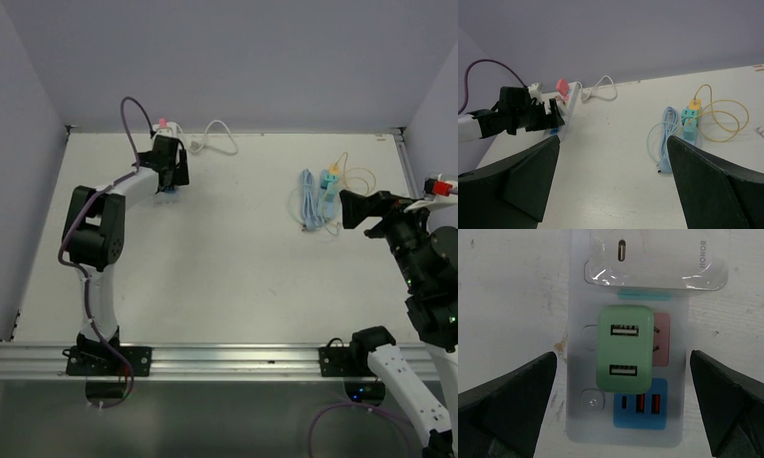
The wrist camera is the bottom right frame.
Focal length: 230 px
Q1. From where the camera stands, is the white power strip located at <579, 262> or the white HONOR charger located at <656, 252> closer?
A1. The white HONOR charger

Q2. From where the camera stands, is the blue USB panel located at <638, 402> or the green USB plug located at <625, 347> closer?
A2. The green USB plug

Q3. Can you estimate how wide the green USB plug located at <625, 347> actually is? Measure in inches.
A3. Approximately 1.0in

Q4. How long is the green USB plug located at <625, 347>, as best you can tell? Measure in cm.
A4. Approximately 4.1cm

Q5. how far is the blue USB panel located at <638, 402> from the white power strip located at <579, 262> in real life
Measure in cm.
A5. Approximately 10.0cm

